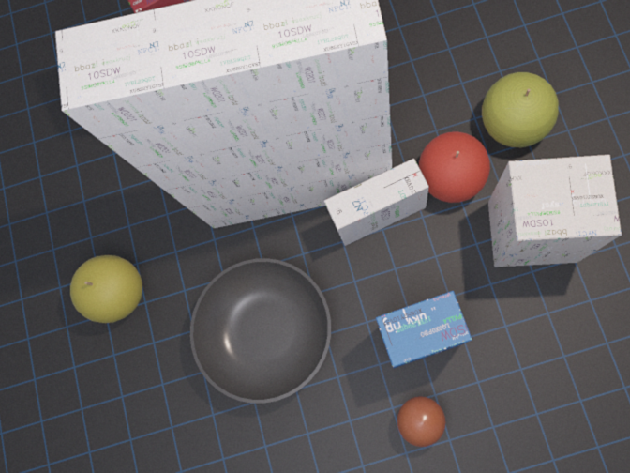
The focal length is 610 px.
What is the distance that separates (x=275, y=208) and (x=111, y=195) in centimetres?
18.4

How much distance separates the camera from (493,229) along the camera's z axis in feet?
1.870

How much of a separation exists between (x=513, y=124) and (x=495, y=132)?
22 mm

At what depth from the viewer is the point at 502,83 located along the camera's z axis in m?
0.558

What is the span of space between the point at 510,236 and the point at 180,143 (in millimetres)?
269

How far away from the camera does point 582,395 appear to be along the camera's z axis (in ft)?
1.779

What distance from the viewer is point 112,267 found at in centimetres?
57.5

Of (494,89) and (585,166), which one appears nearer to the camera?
(585,166)

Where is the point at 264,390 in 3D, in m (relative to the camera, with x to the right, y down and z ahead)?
(-0.046, 0.143, 0.564)

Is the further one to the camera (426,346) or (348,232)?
(348,232)

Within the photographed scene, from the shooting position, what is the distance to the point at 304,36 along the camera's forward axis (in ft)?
1.111

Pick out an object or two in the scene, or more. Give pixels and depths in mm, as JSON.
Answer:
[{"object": "box", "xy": [423, 329], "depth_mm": 486}, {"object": "bowl", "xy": [261, 330], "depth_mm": 592}]

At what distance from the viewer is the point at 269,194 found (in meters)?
0.553

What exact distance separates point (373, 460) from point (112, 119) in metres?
0.375

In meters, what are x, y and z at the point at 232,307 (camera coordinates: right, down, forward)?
(-0.080, 0.069, 0.598)

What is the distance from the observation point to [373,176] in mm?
554

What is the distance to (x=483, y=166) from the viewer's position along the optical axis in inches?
21.60
